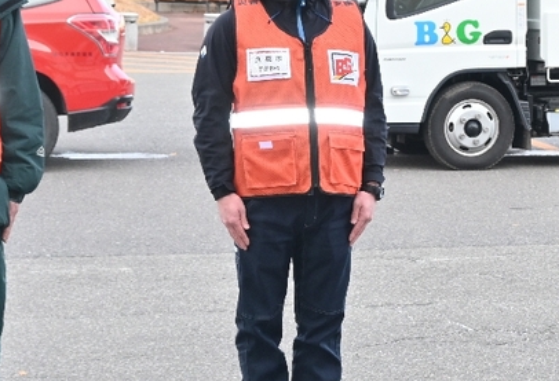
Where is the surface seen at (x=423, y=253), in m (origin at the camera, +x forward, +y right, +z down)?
(9.53, 0.91, 0.40)

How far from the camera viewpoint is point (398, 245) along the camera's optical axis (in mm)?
9817

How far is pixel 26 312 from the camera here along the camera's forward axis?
25.8 feet

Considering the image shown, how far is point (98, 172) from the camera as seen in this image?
13.1 m

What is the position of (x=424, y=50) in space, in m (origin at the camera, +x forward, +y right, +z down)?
(12.99, 1.24, -1.21)

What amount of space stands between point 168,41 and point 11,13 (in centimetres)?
2885

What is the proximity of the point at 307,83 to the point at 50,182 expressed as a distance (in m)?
7.50

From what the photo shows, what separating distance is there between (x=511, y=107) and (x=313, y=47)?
329 inches

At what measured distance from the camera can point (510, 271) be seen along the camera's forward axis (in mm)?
8939

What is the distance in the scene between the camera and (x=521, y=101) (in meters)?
13.4

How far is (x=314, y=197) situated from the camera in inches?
207

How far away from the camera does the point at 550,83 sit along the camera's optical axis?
1328cm

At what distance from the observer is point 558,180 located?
12.9 meters

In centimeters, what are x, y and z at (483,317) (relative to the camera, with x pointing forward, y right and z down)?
(773, 105, 65)

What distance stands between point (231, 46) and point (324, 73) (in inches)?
13.0

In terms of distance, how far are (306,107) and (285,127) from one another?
0.11 m

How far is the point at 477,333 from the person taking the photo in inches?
290

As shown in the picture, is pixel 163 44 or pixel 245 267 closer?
pixel 245 267

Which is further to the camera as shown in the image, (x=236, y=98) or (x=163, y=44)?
(x=163, y=44)

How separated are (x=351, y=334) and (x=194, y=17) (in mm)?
38147
